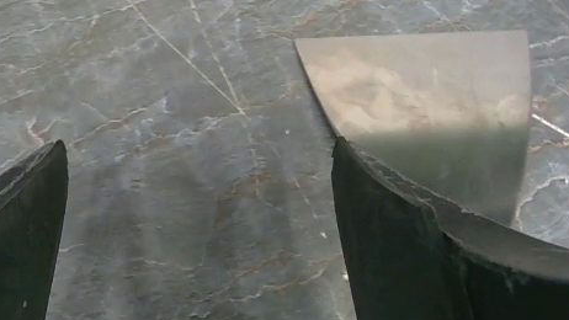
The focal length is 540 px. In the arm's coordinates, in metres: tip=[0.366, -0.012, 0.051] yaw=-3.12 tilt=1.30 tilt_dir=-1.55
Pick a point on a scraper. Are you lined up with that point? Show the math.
Scraper: pixel (431, 95)
Spot straight below the gripper: (207, 188)
Offset right in the image ~ 0.083 m
Offset up in the image ~ 0.033 m
Image right, in the arm's axes = (cos(yaw), sin(yaw)) = (cos(-3.12), sin(-3.12)) = (-1.000, -0.022)
Image up, in the arm's axes = (-sin(yaw), cos(yaw)) = (0.022, -1.000)
Move = offset right * image right + offset up * image up = 0.083 * (-1.000, -0.022) + 0.033 * (0.022, -1.000) = (-0.082, -0.035) m
New position = tip + move = (0.366, -0.012) + (-0.082, -0.035) = (0.284, -0.047) m
Length of the move = sqrt((-0.082)**2 + (-0.035)**2) = 0.089 m
Lined up (within 0.02 m)? 0.089 >= 0.02, so no
